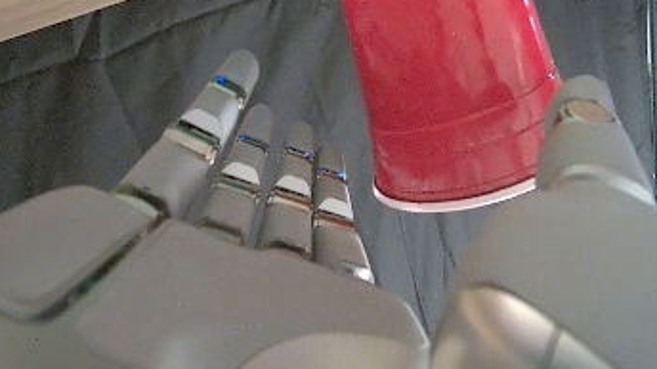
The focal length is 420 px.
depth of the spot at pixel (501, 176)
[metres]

0.156

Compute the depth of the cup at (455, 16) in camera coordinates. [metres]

0.148

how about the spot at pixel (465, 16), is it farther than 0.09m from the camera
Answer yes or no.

yes

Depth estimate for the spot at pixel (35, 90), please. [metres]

0.591

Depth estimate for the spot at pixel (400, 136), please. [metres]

0.169

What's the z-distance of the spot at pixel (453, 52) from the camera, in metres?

0.151

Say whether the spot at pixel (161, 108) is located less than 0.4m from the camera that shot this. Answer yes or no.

no

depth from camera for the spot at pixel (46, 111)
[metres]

0.601

